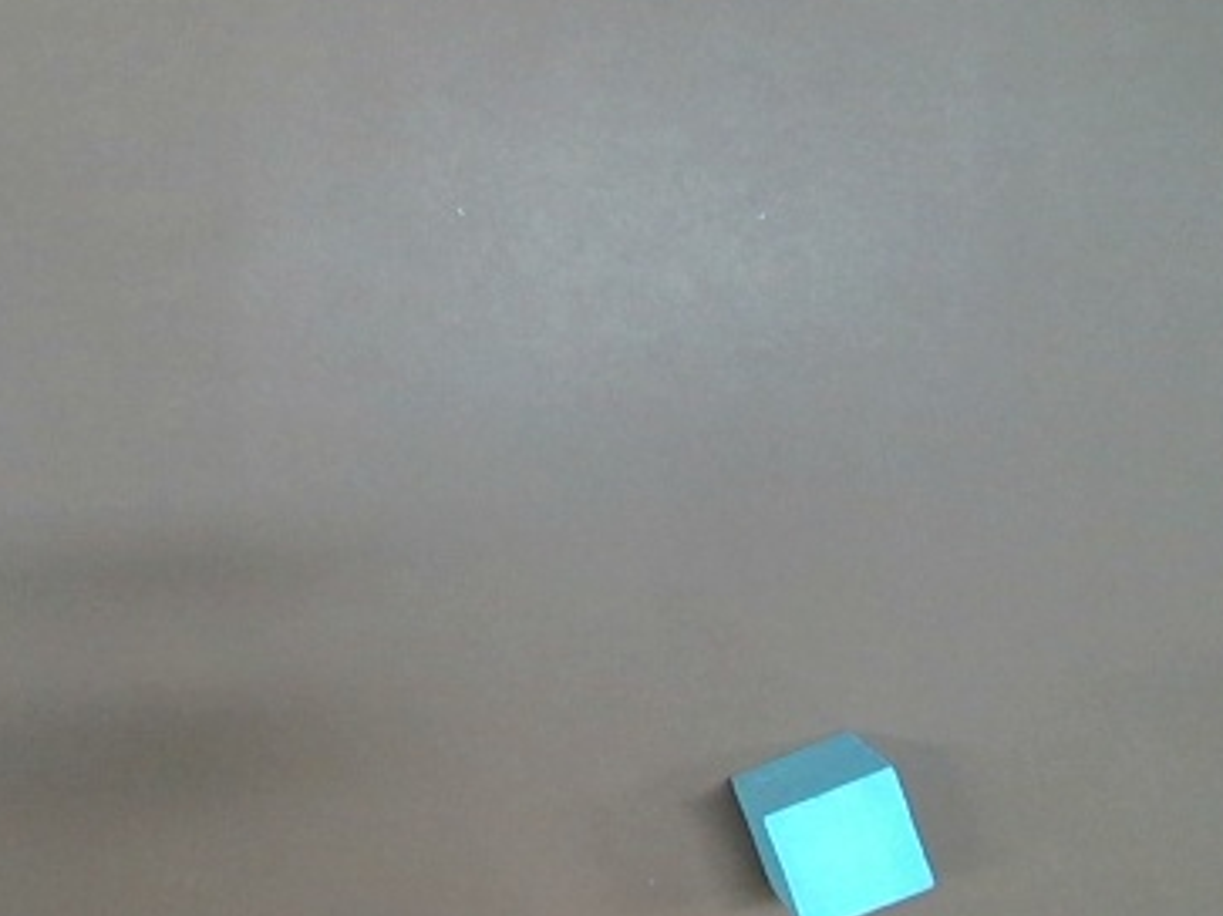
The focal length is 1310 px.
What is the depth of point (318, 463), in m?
0.599
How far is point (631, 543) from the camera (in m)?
0.605
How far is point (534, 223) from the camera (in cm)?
59.0
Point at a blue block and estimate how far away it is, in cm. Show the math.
Position in the image: (827, 809)
Endpoints: (801, 749), (868, 915)
Size in the image = sqrt((868 - 801)^2 + (915 - 749)^2) = 179 px
Physical size ≈ 7.7 cm
Depth = focal length * physical size / size in the image = 1310 * 7.7 / 179 = 56.4 cm
